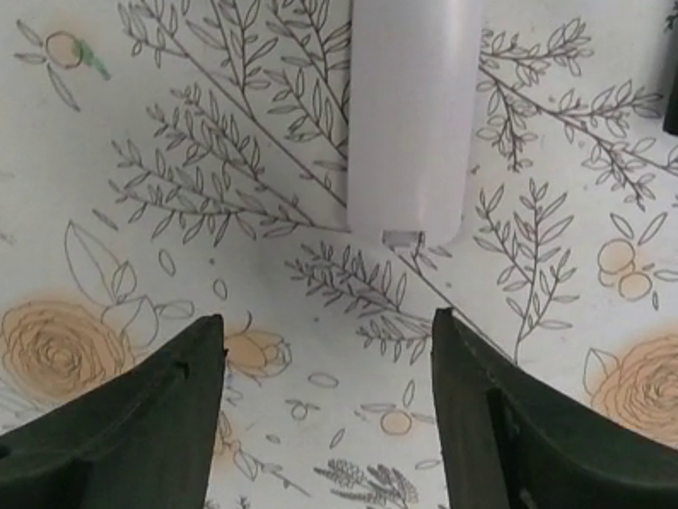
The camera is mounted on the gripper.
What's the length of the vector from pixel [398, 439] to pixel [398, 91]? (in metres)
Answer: 0.10m
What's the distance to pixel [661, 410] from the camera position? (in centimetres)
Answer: 19cm
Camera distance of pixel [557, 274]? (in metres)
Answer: 0.17m
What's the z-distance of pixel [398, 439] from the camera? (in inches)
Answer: 8in
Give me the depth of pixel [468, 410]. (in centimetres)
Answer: 11cm
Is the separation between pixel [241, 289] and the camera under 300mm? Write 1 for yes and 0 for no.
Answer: 1
